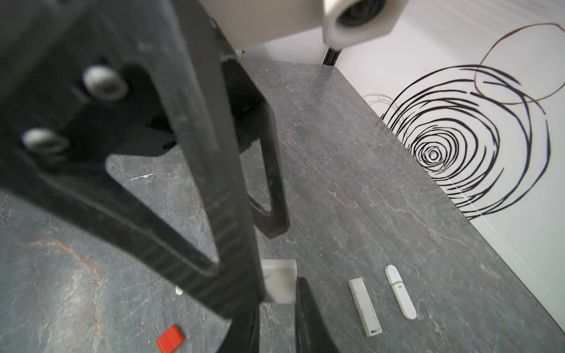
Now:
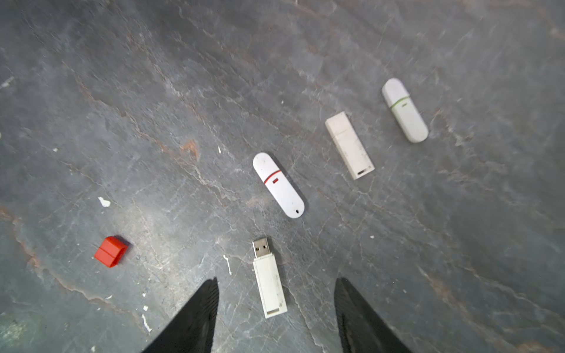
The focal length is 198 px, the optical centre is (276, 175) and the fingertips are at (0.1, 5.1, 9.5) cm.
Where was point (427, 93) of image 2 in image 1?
[413, 282]
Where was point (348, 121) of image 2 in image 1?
[365, 285]
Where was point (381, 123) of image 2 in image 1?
[385, 295]
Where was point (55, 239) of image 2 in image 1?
[125, 310]
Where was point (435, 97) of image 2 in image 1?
[418, 287]
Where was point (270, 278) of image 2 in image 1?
out of view
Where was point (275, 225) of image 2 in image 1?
out of view
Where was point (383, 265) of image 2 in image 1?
out of view
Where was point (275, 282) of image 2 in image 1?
out of view
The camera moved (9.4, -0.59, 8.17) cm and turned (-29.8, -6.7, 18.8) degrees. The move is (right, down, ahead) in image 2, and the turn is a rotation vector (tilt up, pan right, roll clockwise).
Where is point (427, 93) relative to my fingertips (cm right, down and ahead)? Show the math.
Match in image 1: (413, 282)
Lens distortion: small, but non-square pixels can throw off triangulation
Depth by eye ≈ 19.2 cm
Right of the camera ≈ 14.7 cm
Down from the camera ≈ -7.5 cm
Offset = (right, down, depth) - fingertips = (14.7, -7.5, 19.2) - (0.1, 5.1, 9.5) = (14.6, -12.6, 9.7) cm
Between the fingers? no
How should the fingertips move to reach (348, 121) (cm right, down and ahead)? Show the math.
Match in image 1: (365, 285)
Lens distortion: small
Corrected for the turn = (365, 285) rotated by (29.8, 6.7, -18.8) degrees = (398, 141)
Shift in x = 398 - 348 = 50 px
Pixels from centre = 398 - 276 = 122 px
Depth = (focal length · move right - pixels from centre · move ahead) / shift = (198 · 9.4 - 122 · 8.17) / 50 = (1861.2 - 996.74) / 50 = 864.46 / 50 = 17.3 cm
Right of the camera ≈ 6.3 cm
Down from the camera ≈ -4.5 cm
Offset = (right, down, depth) - fingertips = (6.3, -4.5, 17.3) - (0.1, 5.1, 9.5) = (6.2, -9.6, 7.8) cm
Between the fingers? no
